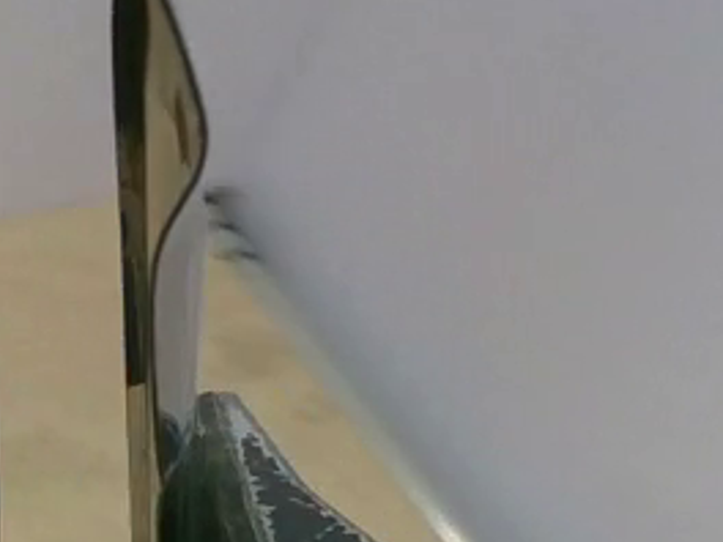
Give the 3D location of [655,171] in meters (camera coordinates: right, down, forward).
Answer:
(0.155, -0.055, 0.675)

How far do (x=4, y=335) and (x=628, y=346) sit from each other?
35.7 centimetres

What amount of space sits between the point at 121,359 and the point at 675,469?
1.046 feet

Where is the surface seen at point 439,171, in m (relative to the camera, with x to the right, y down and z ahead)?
(0.046, -0.064, 0.769)

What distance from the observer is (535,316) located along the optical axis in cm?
73.8

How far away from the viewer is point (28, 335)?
682mm

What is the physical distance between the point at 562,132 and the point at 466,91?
0.070m

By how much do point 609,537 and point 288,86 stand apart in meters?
0.362

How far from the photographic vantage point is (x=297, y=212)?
2.813 feet

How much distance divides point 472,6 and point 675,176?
6.37 inches

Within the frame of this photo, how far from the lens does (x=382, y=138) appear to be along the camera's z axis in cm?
79.7

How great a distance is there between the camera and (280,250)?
2.866ft

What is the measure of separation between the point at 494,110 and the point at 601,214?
0.301 feet

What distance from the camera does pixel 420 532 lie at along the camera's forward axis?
2.381 ft

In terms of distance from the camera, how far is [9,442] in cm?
62.2

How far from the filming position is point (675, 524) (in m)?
0.702

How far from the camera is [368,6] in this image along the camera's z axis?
30.95 inches

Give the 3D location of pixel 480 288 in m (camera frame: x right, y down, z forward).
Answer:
(0.070, 0.010, 0.761)
